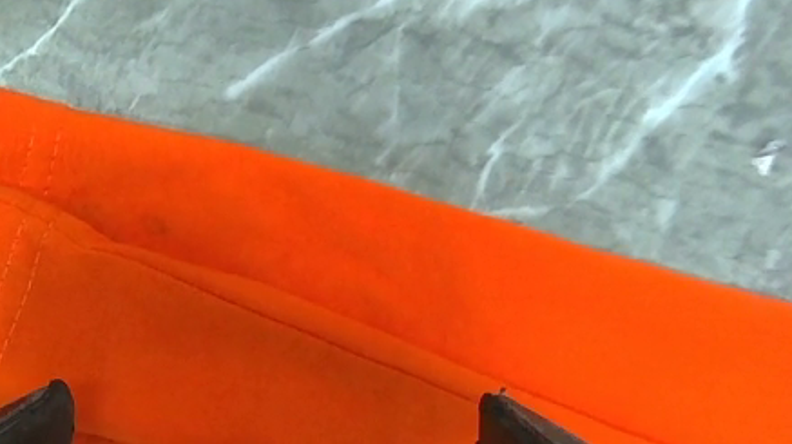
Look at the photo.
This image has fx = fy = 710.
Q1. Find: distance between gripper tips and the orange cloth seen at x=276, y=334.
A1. 4.8 cm

